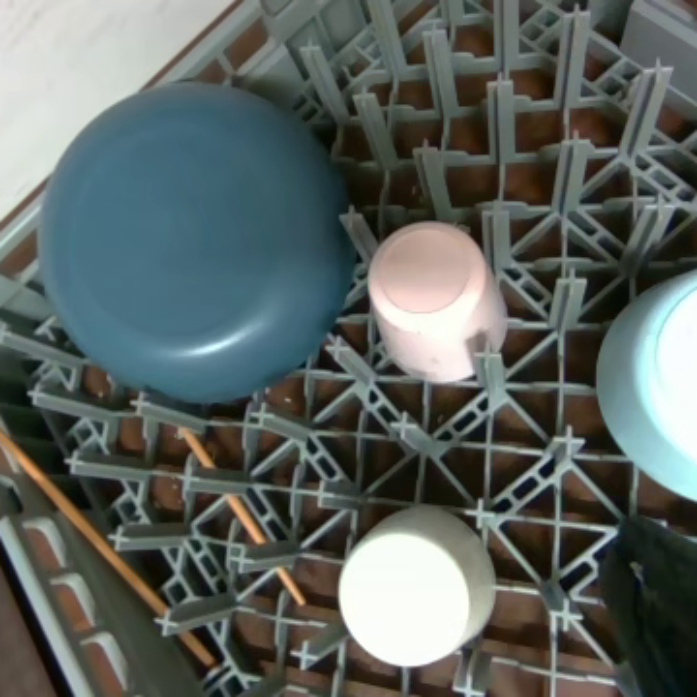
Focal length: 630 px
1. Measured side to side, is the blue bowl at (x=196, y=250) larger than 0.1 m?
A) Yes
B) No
A
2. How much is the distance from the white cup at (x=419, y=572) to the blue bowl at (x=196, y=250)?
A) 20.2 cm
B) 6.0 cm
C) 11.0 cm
A
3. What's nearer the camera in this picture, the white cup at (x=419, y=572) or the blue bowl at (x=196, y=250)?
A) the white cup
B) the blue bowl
A
